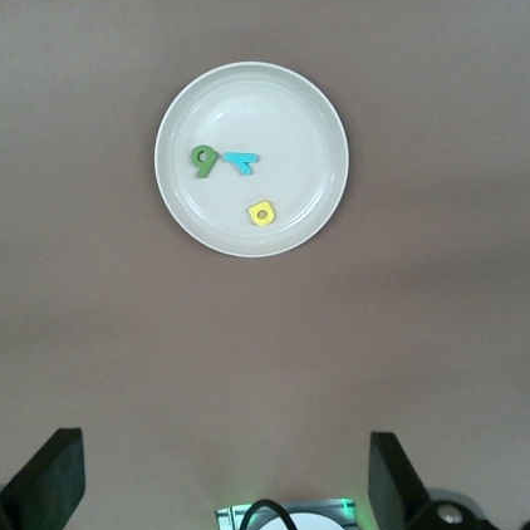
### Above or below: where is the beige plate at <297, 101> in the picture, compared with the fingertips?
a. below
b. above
b

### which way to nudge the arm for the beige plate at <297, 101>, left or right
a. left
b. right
b

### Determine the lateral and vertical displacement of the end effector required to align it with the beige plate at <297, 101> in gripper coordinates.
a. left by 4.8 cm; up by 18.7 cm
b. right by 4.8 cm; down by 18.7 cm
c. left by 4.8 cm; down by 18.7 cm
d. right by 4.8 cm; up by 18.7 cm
d

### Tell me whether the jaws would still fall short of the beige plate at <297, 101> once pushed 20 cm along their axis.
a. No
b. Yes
b

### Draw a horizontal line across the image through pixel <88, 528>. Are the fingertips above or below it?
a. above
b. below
a

